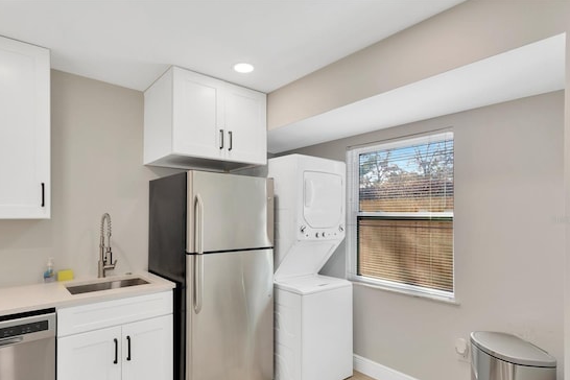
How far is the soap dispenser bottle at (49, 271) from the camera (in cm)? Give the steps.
Endpoints: (49, 258), (49, 282)
Real span ≈ 17.8 cm
Span in the image = 282 − 258 = 24 px
Focal length ≈ 310 px
Depth = focal length × real span ÷ span in the image = 310 × 17.8 ÷ 24 = 229.9 cm
